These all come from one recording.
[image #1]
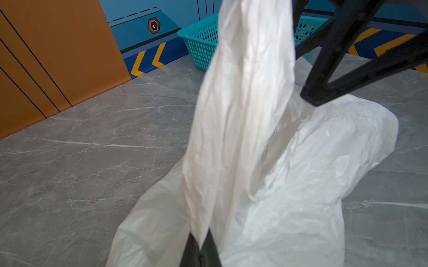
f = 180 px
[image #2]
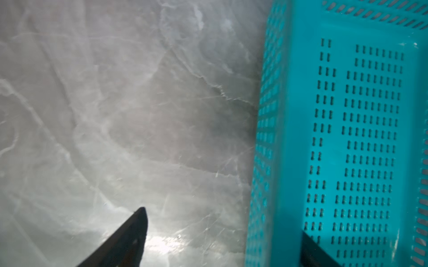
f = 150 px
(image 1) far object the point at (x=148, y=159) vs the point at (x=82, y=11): The point at (x=82, y=11)
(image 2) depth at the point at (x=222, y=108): 16.1 cm
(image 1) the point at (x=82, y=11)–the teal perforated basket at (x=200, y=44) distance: 32.0 cm
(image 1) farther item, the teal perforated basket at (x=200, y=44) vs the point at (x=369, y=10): The teal perforated basket at (x=200, y=44)
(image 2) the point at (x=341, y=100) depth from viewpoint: 16.0 cm
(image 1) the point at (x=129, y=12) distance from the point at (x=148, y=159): 43.6 cm
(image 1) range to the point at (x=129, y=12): 51.2 cm
